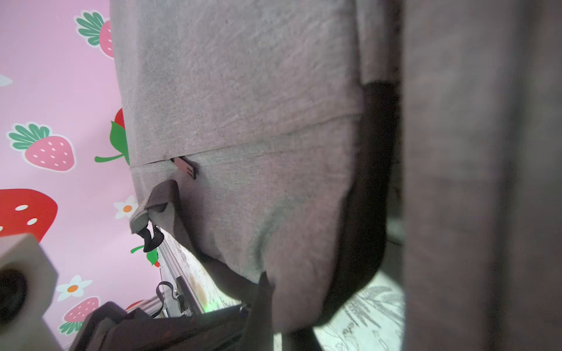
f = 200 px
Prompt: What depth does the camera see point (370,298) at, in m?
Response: 0.099 m

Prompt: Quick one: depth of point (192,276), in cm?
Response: 34.7 cm

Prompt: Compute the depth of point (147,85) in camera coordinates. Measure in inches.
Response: 6.3 in

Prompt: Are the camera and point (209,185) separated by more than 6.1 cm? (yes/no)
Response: yes

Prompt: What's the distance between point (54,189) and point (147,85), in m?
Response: 0.447 m

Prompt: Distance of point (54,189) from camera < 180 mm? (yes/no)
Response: no

